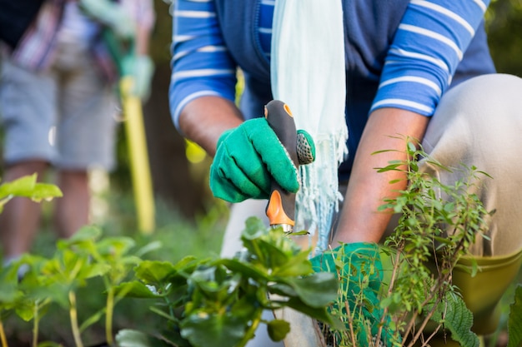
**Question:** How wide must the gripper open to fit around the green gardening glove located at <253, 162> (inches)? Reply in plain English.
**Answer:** I'd estimate 4.6 inches.

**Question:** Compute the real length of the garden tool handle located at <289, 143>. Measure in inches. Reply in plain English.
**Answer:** That's around 5.4 inches.

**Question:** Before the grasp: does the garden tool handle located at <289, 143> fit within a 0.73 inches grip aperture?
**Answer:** no

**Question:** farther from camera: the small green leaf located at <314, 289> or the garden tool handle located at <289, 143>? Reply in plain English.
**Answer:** Farther: the garden tool handle

